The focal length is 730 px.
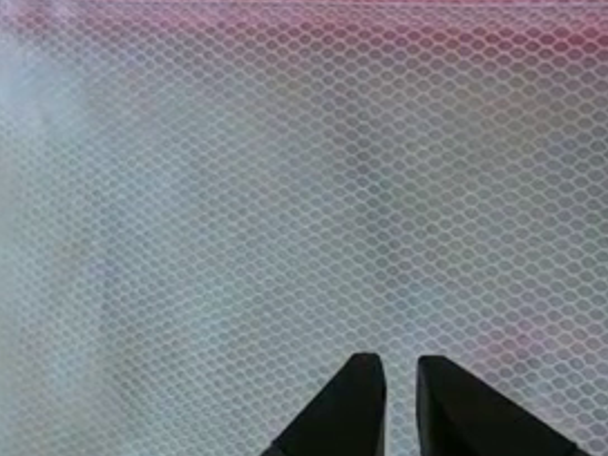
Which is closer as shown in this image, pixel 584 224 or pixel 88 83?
pixel 584 224

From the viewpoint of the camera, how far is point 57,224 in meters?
0.281

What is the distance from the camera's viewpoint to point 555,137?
214mm

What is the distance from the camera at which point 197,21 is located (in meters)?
0.263

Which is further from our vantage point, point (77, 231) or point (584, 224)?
point (77, 231)

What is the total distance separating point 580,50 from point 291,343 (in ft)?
0.423

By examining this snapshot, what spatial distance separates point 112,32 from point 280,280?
0.373 ft

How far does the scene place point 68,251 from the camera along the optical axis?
278 millimetres

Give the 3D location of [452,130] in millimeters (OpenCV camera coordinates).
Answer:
(47, -31, 228)

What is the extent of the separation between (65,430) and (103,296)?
51mm

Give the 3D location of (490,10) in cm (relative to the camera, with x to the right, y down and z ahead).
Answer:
(5.7, -6.6, 21.9)

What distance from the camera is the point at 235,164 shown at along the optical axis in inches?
10.22

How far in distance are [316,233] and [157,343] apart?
70 mm

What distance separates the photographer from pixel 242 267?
0.255 meters

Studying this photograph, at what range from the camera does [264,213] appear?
254mm

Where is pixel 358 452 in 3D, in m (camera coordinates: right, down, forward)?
(0.006, 0.023, 0.072)

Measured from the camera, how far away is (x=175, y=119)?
268 millimetres

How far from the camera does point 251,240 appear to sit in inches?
10.05

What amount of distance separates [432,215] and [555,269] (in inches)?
1.65

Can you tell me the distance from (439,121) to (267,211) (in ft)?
0.220
